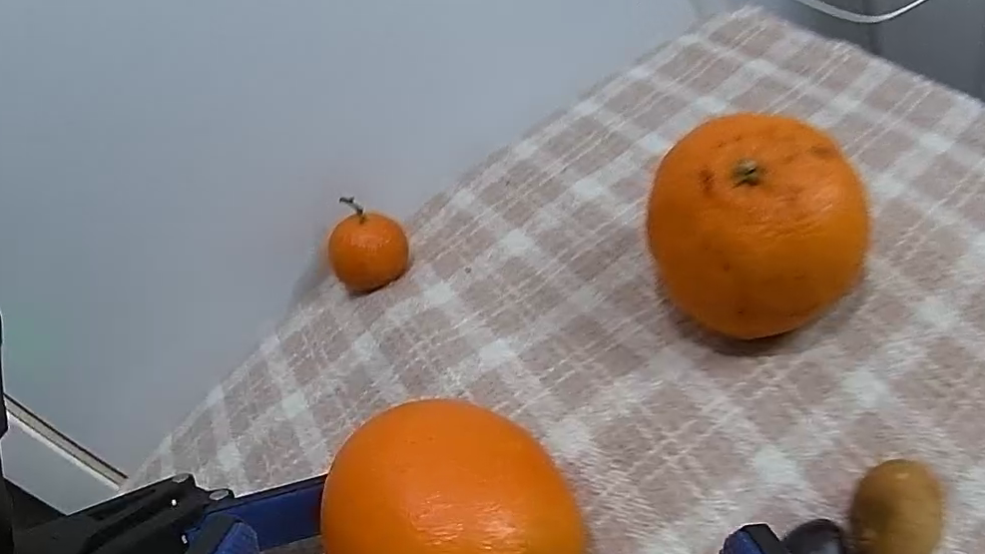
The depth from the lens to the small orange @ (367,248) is 26.3 cm.
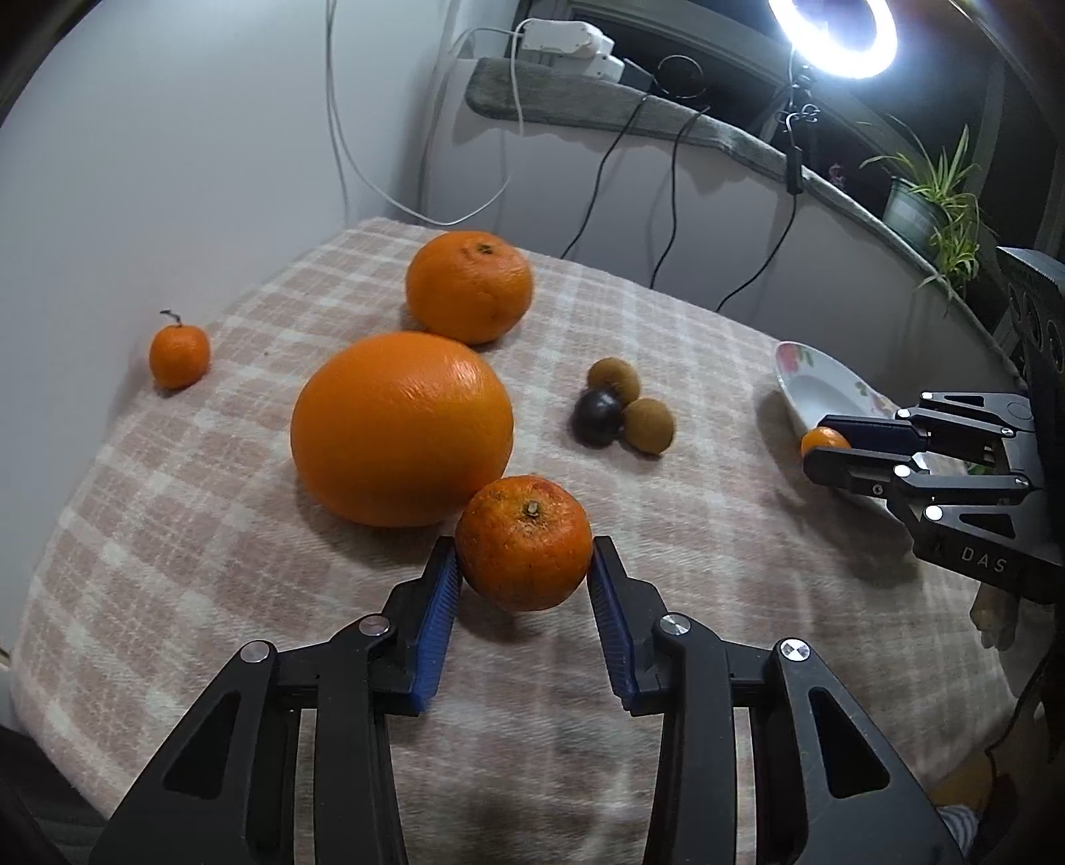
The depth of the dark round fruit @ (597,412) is 18.6 cm.
